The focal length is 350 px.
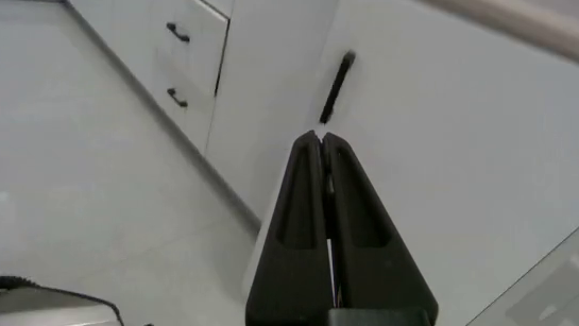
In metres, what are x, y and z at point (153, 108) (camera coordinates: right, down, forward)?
(-0.554, -0.220, 1.419)

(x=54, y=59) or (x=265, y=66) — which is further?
(x=54, y=59)

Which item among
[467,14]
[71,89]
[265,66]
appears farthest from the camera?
[71,89]

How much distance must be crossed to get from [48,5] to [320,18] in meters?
2.071

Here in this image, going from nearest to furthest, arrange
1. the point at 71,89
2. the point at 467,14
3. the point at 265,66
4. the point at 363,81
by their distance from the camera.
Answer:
1. the point at 467,14
2. the point at 363,81
3. the point at 265,66
4. the point at 71,89

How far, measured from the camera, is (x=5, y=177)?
39.14 inches

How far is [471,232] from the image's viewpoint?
524 millimetres

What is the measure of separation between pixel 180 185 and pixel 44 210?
0.361 m

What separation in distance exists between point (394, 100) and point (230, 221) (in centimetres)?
65.9

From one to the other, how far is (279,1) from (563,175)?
590 millimetres

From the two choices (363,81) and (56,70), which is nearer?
(363,81)

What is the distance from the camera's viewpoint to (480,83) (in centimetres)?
46.9

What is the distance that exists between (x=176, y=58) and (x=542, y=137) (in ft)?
3.296

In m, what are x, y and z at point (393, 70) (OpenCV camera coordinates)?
(0.171, -0.151, 0.557)

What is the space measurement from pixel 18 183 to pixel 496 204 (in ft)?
3.861

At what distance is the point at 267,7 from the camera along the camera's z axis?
0.752 m

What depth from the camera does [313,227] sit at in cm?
8.2

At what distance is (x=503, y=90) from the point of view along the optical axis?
0.452 metres

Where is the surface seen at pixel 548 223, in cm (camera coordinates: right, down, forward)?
(33.9, 7.9, 44.2)

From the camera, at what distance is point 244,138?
0.922m

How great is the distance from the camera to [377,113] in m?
0.597

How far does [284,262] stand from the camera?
0.073m

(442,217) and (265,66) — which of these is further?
(265,66)
